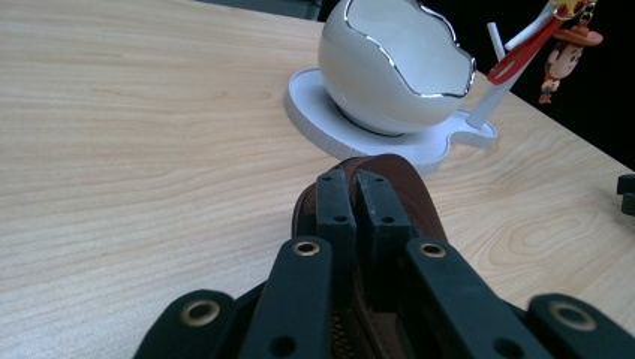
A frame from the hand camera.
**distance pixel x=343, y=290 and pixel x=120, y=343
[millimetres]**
About 105 millimetres.

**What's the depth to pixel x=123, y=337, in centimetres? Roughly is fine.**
Looks like 13 centimetres.

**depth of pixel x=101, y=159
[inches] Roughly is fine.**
Close to 8 inches.

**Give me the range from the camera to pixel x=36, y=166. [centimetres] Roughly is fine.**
The depth is 17 centimetres.

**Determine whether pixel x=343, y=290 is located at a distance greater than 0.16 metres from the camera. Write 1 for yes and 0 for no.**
0

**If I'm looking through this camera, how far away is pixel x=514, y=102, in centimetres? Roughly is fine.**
Close to 56 centimetres.

